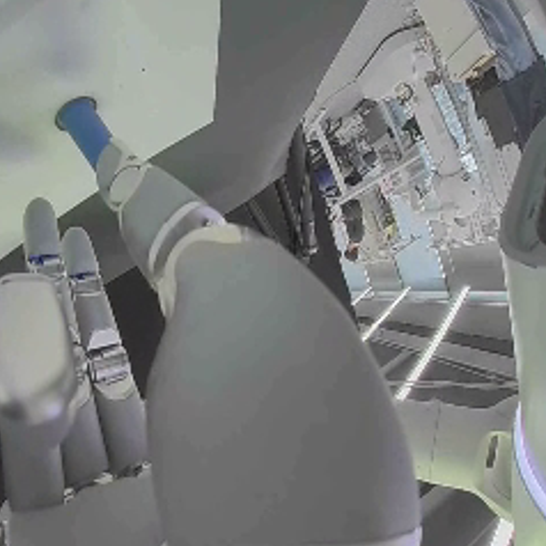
From the camera's viewpoint, the farther of the small blue peg at pixel (x=83, y=127) and pixel (x=356, y=115) is pixel (x=356, y=115).
The estimated distance from pixel (x=402, y=244) to pixel (x=395, y=145) is 1.06 metres.
Relative to the camera, pixel (x=402, y=244) sits at a depth of 4.10 metres.
